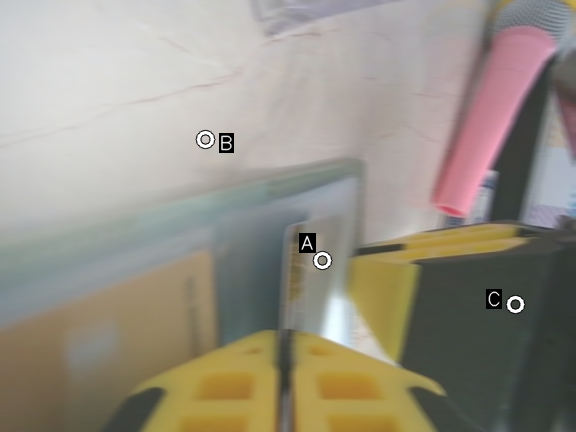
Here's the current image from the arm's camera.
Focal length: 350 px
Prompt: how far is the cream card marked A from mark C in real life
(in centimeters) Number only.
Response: 5.8

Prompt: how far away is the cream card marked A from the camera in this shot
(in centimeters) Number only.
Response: 12.4

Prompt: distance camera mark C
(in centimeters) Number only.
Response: 9.8

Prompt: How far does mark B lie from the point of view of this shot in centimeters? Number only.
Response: 8.7

